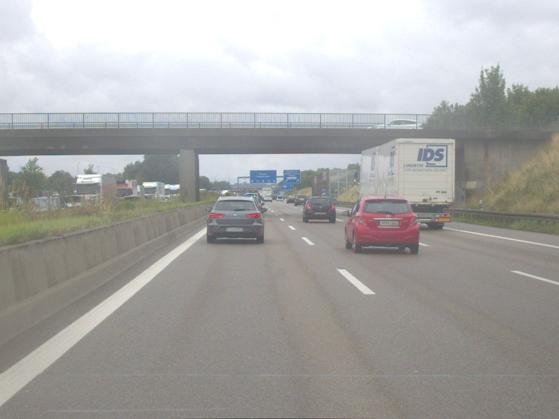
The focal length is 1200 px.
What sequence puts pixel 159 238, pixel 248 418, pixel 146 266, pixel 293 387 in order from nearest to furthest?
pixel 248 418 < pixel 293 387 < pixel 146 266 < pixel 159 238

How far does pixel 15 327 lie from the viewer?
39.5 feet

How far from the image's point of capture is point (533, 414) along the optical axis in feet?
28.2

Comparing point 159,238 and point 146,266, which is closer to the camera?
point 146,266

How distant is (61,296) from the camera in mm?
15039

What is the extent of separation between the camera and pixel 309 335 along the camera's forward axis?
13.4 metres

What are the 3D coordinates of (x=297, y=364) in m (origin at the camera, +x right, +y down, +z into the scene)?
(0.17, 1.42, 11.02)

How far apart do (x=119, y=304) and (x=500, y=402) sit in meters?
8.75

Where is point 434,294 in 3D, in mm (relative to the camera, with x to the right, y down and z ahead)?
(2440, 1333, 18897)

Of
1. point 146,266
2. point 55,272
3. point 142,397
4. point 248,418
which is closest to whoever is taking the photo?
point 248,418

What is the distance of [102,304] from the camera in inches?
663

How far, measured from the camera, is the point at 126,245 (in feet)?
74.8

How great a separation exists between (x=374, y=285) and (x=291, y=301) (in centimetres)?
329

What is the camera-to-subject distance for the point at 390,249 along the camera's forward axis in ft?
98.6

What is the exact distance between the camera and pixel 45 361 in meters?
11.0

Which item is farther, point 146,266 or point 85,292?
point 146,266

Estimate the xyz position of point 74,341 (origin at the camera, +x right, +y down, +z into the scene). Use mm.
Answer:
(-2163, 1387, 12641)

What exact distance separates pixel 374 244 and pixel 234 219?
596 cm

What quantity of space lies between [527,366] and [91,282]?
26.8 ft

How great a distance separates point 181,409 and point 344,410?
119 cm

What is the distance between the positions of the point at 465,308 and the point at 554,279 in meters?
6.56

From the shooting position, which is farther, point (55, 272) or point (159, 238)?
point (159, 238)

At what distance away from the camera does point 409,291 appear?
19.6 meters
